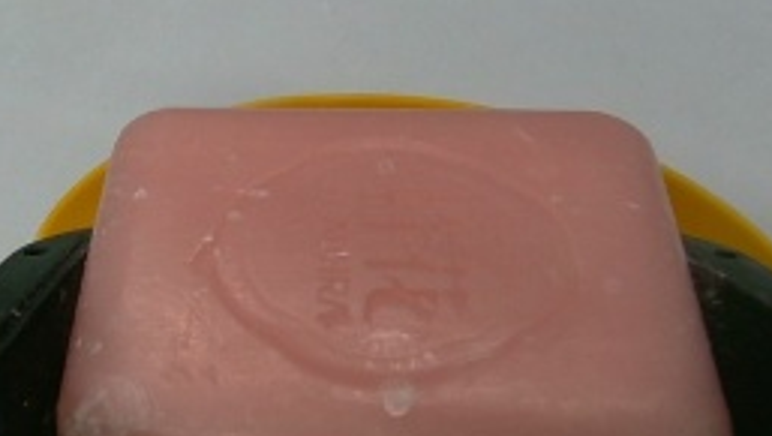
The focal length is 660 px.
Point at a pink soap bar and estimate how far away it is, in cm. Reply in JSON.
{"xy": [389, 314], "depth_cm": 7.2}
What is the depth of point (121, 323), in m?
0.073
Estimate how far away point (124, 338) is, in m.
0.072
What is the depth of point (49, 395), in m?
0.075
